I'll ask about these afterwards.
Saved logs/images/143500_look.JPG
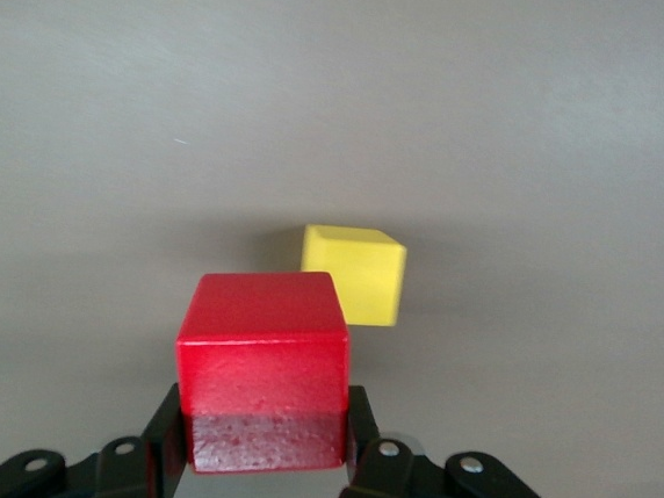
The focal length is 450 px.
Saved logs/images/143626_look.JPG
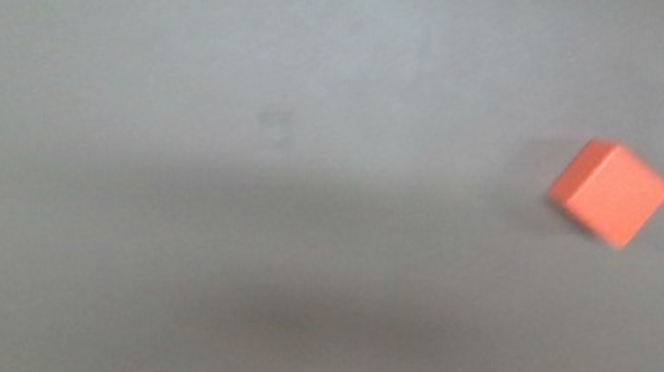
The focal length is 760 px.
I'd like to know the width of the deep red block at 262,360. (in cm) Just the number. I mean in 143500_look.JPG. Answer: 5.0
